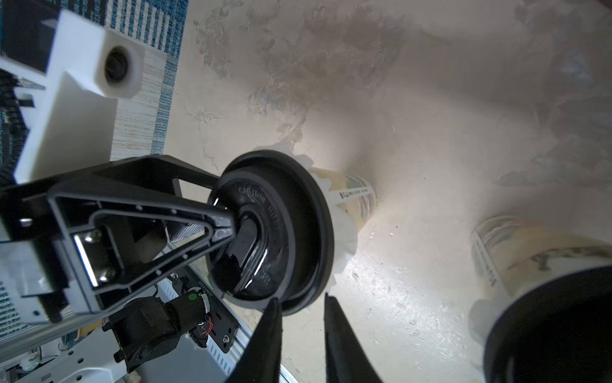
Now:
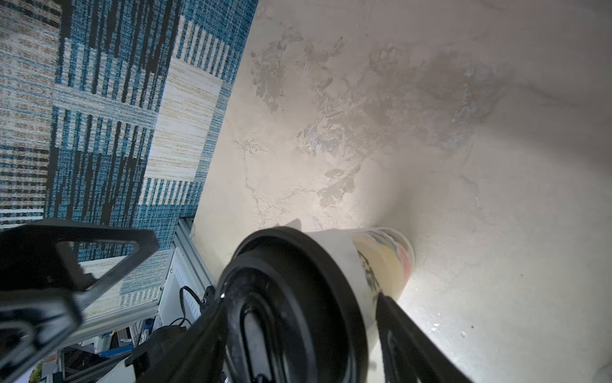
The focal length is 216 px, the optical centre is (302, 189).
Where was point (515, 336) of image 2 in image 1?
[423, 224]
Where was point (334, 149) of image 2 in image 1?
[282, 106]
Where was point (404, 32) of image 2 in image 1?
out of view
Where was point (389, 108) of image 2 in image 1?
[324, 62]
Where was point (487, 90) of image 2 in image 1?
[394, 37]
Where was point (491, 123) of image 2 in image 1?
[398, 64]
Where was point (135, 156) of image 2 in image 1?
hidden
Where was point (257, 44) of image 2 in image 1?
[199, 11]
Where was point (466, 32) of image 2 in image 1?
out of view
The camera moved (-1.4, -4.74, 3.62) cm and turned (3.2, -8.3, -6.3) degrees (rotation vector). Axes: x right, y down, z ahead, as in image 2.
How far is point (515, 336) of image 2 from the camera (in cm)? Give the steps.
Match in image 1: (423, 224)
Lens distortion: small, but non-square pixels can throw off triangulation
Depth by eye ≈ 17.6 cm
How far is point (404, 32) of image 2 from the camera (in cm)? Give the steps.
Match in image 1: out of view, so can't triangulate
Depth by eye ≈ 24.1 cm
